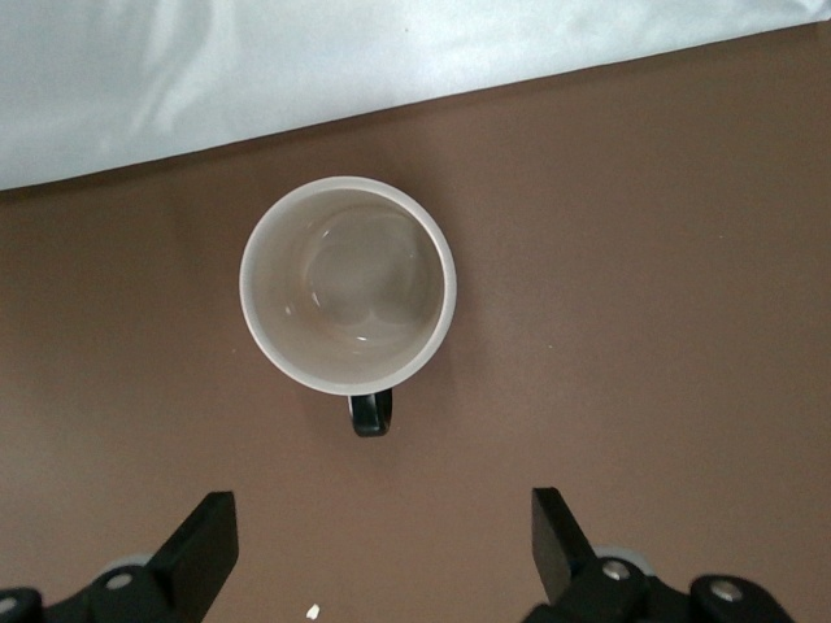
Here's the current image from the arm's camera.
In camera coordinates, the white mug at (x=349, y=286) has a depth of 30.3 centimetres.
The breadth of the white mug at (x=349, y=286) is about 9.7 centimetres.
